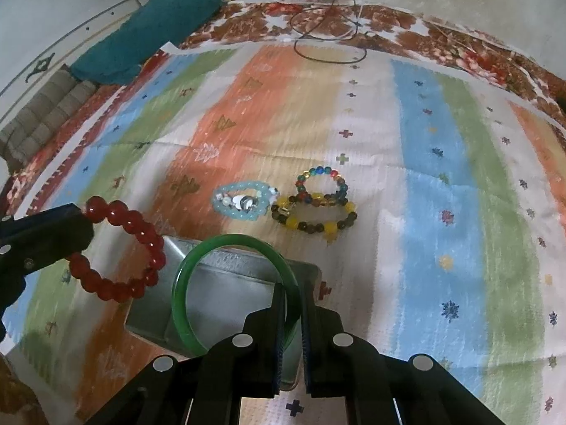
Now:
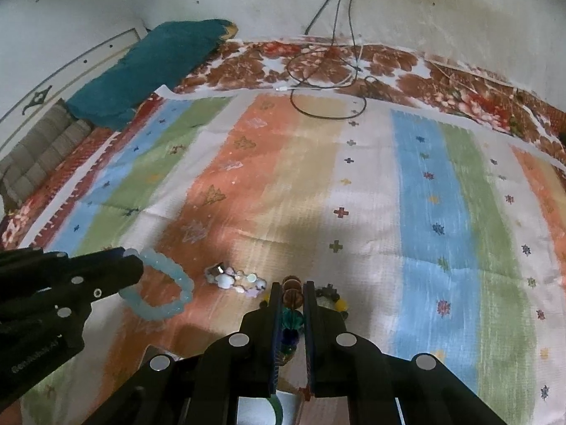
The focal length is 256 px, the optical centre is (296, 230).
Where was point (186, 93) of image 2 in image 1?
[191, 48]
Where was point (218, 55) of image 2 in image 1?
[221, 15]
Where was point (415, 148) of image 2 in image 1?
[413, 89]
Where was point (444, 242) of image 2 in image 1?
[443, 163]
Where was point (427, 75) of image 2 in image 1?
[425, 33]
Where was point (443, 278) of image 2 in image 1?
[445, 191]
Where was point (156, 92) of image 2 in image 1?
[162, 48]
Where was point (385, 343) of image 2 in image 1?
[394, 243]
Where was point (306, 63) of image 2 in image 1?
[308, 20]
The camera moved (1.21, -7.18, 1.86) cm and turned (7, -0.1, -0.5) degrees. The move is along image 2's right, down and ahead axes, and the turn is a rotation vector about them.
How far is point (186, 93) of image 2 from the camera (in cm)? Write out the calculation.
Same point in image 1: (191, 48)
Lens distortion: too large to triangulate
Depth by eye ≈ 62.4 cm
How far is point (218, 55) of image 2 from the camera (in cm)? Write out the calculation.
Same point in image 1: (221, 15)
Lens distortion: too large to triangulate
Depth by eye ≈ 73.2 cm
